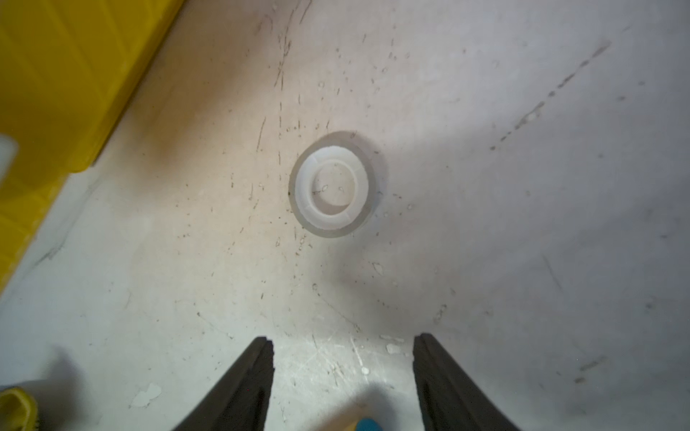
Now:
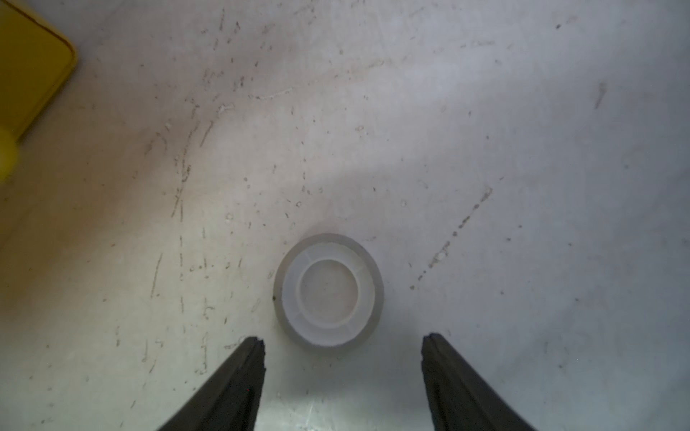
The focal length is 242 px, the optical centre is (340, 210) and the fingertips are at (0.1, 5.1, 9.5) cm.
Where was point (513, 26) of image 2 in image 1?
out of view
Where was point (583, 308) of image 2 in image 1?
out of view
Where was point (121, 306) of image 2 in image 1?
[235, 158]
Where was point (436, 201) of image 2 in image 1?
[535, 59]
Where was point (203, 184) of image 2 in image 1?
[301, 56]
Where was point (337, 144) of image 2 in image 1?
[429, 8]
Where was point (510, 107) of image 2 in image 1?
out of view
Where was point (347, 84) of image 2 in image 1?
out of view
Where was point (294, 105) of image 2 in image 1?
out of view
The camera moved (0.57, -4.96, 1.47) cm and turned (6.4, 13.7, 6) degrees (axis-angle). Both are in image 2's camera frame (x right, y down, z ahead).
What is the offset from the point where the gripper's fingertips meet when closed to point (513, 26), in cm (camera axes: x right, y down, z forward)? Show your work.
Same point in image 1: out of view, so can't triangulate
Estimated depth ~ 11.5 cm
Right of the camera ~ 8.2 cm
Down from the camera ~ -8.2 cm
Offset = (right, down, depth) - fingertips = (8.2, -8.2, 11.5) - (0.1, 5.1, 9.5) = (8.1, -13.3, 2.0) cm
Would the fingertips close on that exact spot? no
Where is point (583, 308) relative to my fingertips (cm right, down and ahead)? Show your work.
Same point in image 1: out of view, so can't triangulate
Estimated depth ~ 9.9 cm
Right of the camera ~ 10.0 cm
Down from the camera ~ 3.8 cm
Offset = (right, down, depth) - fingertips = (10.0, 3.8, 9.9) - (0.1, 5.1, 9.5) = (9.9, -1.3, 0.4) cm
Would the fingertips close on that exact spot? no
